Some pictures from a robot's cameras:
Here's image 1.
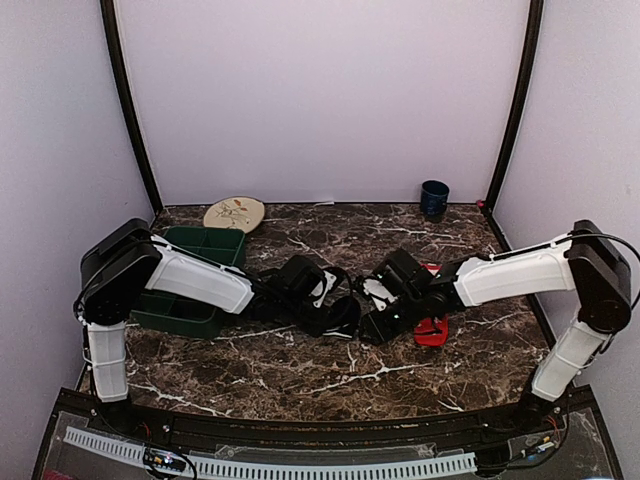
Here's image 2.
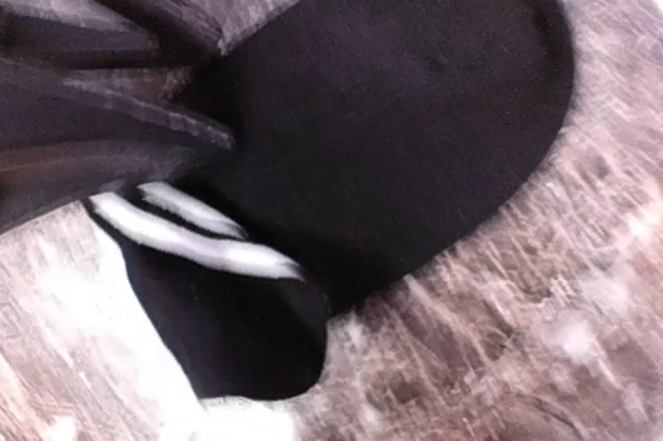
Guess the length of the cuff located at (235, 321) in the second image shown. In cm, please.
5.9 cm
